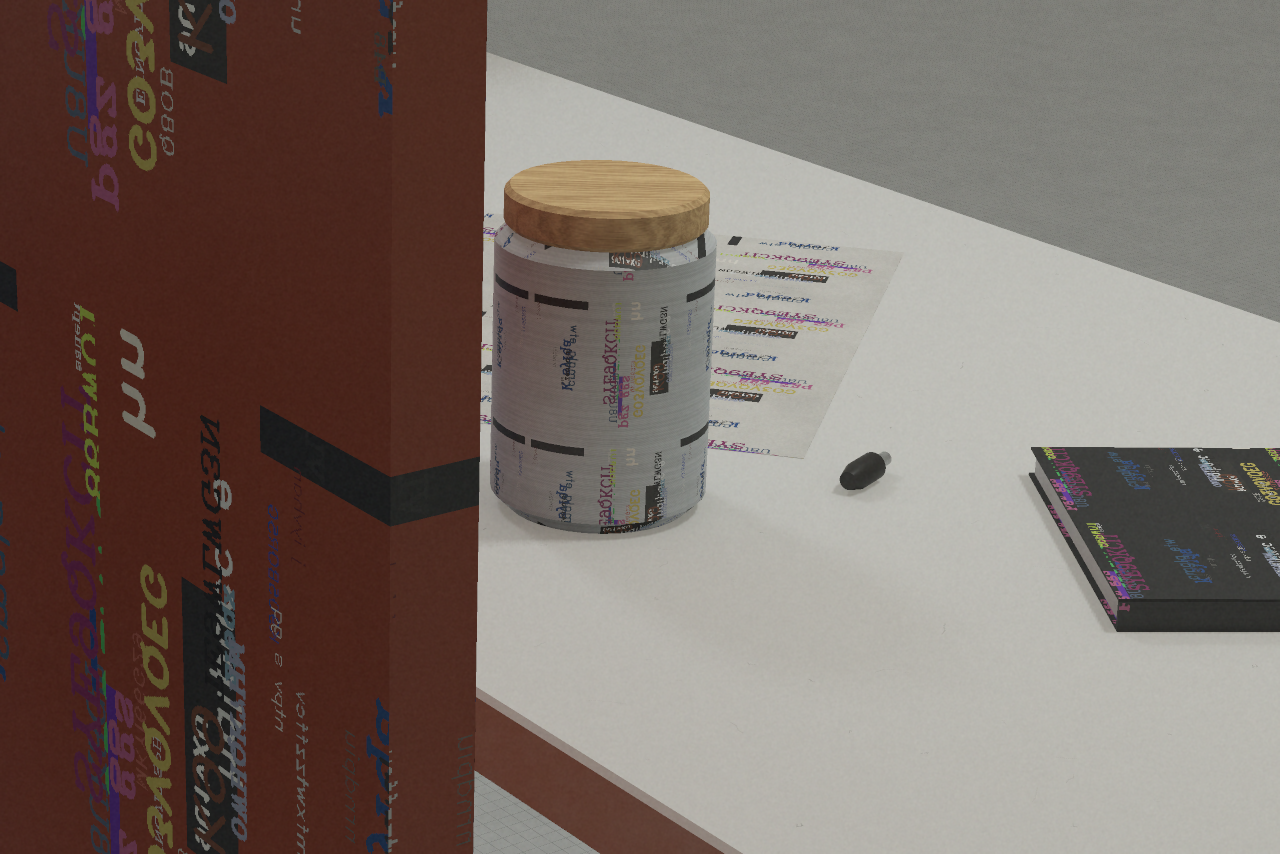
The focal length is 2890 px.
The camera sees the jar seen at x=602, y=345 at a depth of 102.2 cm.
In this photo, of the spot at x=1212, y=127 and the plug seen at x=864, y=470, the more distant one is the spot at x=1212, y=127.
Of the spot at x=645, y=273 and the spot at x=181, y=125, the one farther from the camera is the spot at x=645, y=273.
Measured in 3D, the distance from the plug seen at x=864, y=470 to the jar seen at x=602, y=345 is 13.3 cm.
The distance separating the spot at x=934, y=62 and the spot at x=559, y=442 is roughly 415.5 cm.
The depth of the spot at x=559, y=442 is 103.8 cm.
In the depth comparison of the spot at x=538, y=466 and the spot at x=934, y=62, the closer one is the spot at x=538, y=466.
